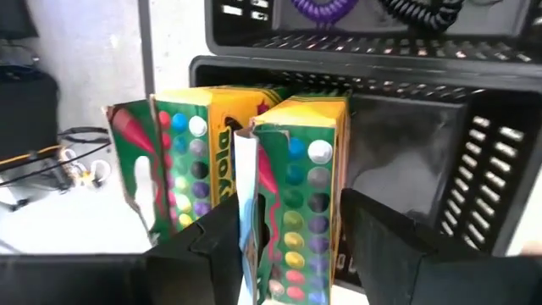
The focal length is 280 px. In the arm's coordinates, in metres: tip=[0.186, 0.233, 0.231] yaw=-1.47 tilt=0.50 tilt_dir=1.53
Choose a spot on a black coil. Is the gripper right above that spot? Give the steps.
Black coil: pixel (426, 17)
Going straight down, the gripper lands at: (298, 202)
Error right in the picture ≈ 0.035 m
Error up in the picture ≈ 0.076 m
Picture right, in the arm's axes = (cos(yaw), sin(yaw)) = (cos(-1.47), sin(-1.47)) = (0.101, -0.995)
Picture up, in the arm's axes = (-sin(yaw), cos(yaw)) = (0.995, 0.101)
Move = error right * picture right + error up * picture up = 0.035 * (0.101, -0.995) + 0.076 * (0.995, 0.101) = (0.079, -0.027) m
New position = tip + move = (0.186, 0.233) + (0.079, -0.027) = (0.265, 0.206) m
Length of the move = sqrt(0.079^2 + (-0.027)^2) = 0.083 m
Lined up (within 0.02 m)? 0.083 >= 0.02, so no
